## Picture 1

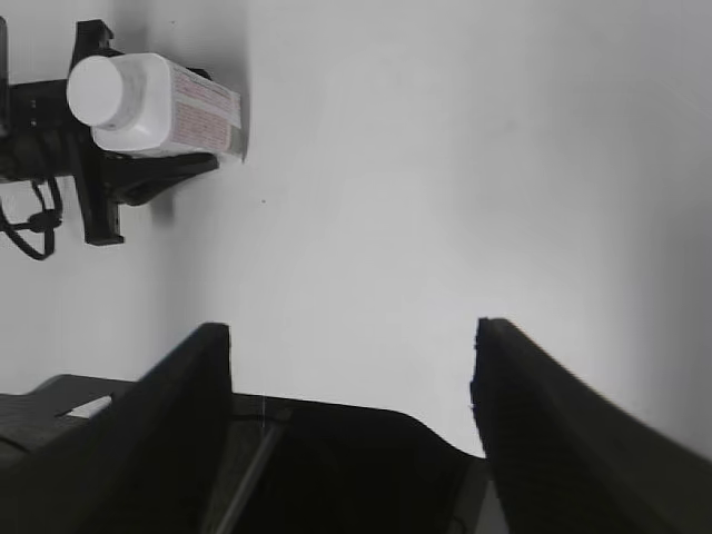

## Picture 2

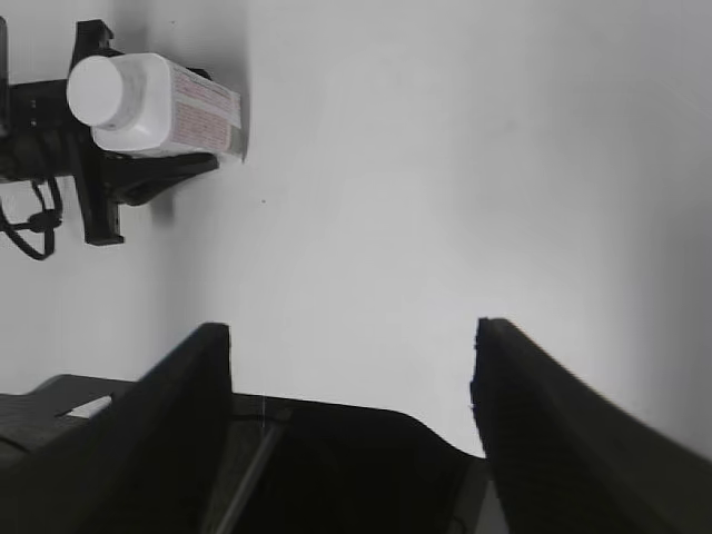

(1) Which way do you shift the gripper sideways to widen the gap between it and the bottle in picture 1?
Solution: Right.
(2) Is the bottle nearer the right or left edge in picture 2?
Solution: Left.
